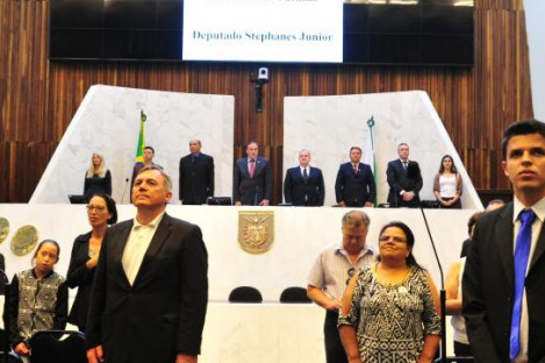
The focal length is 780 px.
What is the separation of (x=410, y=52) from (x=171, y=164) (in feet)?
13.5

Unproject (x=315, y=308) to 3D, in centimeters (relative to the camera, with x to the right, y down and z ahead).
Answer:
(36, 108, 660)

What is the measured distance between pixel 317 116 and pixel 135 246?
896 cm

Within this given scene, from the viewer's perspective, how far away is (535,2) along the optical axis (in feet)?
39.6

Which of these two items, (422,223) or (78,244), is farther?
(422,223)

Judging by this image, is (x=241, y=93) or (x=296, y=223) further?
(x=241, y=93)

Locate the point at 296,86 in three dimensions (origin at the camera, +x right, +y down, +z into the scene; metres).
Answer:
(0.39, -1.49, 12.36)

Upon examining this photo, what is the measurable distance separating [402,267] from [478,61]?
9546mm

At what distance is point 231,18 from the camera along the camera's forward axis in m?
12.1

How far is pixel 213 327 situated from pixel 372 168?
18.1 ft

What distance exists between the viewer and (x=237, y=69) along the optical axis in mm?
12302

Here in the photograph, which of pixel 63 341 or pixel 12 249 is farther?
pixel 12 249

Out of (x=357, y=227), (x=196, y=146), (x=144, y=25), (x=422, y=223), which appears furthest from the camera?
(x=144, y=25)

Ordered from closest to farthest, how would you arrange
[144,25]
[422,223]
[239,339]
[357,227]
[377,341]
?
[377,341] → [357,227] → [239,339] → [422,223] → [144,25]

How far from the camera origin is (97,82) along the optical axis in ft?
40.2

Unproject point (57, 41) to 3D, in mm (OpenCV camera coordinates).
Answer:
(-3327, -2166, 12182)

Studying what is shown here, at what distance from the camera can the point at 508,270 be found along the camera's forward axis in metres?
2.12

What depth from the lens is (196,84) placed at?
40.3 feet

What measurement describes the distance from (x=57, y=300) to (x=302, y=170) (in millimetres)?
6261

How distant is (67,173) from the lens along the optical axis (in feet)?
35.7

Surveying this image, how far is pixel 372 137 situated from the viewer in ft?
38.6

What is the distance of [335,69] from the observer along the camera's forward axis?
40.6 ft

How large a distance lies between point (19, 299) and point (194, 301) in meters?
1.58
